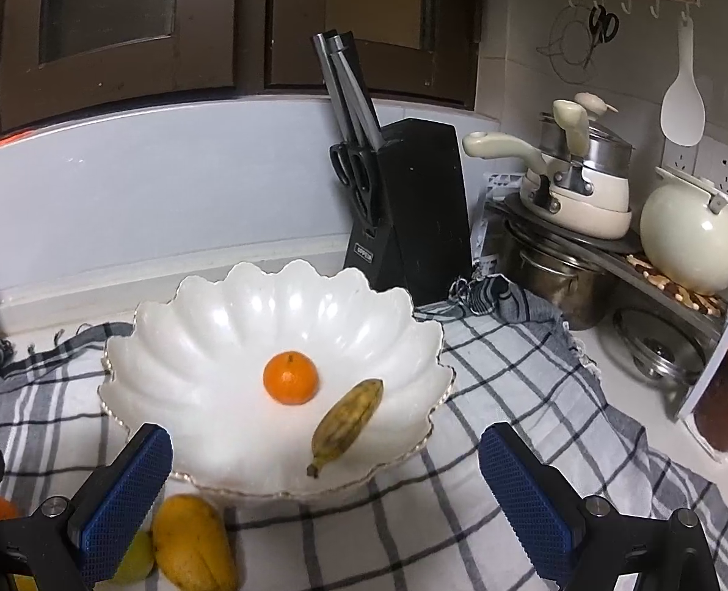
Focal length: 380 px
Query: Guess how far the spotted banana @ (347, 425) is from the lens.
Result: 0.269 meters
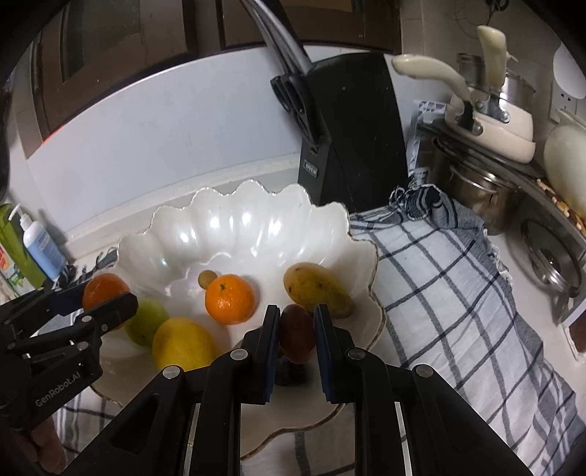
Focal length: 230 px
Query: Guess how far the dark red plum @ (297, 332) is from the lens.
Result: 0.105 meters
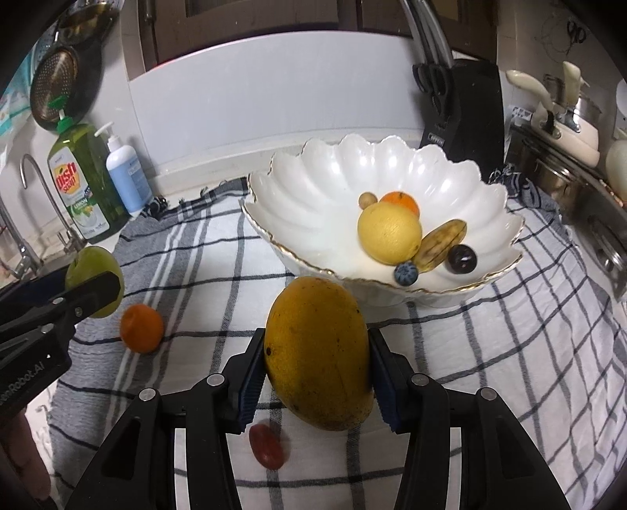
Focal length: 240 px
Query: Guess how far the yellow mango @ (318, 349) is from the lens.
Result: 0.092 meters
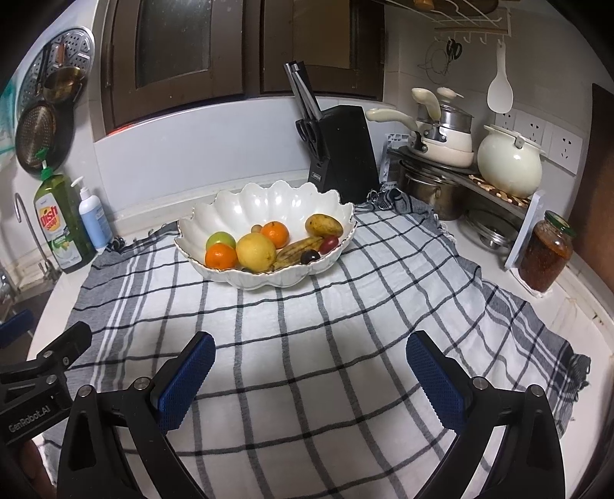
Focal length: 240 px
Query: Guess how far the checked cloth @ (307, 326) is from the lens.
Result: 0.277 meters
